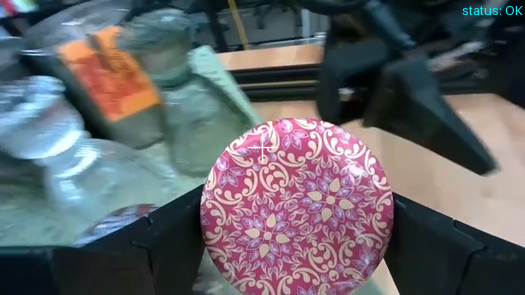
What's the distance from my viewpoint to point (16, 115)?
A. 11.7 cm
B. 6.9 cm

A. 11.7 cm

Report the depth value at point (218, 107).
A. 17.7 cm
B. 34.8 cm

A. 17.7 cm

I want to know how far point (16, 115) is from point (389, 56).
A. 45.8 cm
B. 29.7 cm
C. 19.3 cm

C. 19.3 cm

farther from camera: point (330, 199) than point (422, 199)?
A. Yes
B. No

B. No

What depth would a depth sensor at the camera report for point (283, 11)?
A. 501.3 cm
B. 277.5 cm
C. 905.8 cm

B. 277.5 cm

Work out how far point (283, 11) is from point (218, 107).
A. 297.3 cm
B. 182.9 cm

A. 297.3 cm

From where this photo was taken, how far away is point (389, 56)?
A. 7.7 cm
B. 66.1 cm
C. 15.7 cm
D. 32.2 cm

C. 15.7 cm

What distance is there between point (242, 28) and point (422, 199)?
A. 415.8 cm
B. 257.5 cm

B. 257.5 cm

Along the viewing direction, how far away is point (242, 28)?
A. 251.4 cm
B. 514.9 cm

A. 251.4 cm

